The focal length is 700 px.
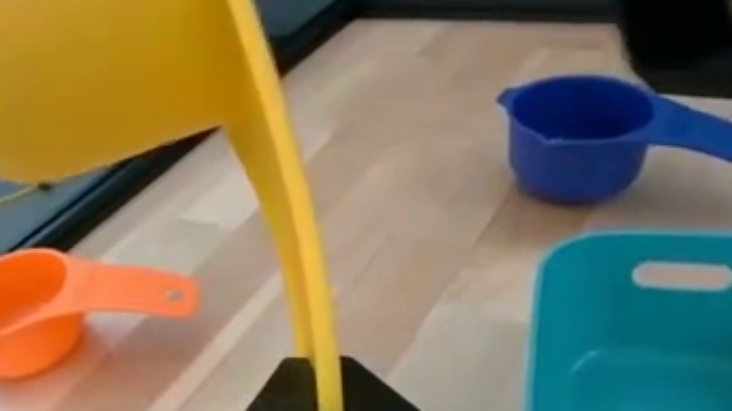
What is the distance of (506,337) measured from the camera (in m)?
0.33

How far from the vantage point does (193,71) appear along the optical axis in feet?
0.32

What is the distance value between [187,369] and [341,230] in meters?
0.13

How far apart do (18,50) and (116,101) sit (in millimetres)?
15

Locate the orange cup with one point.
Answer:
(22, 309)

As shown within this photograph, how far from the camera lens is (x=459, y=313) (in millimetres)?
349

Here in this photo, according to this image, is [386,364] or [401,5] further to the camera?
[401,5]

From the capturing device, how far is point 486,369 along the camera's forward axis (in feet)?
1.04

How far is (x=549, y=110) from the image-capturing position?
42.5 centimetres

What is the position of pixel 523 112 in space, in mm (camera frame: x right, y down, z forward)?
(87, -52, 420)

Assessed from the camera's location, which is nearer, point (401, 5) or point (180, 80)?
point (180, 80)

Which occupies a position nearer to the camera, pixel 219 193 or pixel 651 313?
pixel 651 313

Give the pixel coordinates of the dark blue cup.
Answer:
(583, 133)

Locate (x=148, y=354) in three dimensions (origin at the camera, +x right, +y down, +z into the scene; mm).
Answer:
(-113, 77, 344)

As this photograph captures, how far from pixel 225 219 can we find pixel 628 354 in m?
0.25

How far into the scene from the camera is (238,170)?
49.5cm

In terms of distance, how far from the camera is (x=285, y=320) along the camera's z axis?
35.7cm

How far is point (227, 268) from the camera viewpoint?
0.40 meters

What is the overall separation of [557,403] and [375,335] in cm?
9.5
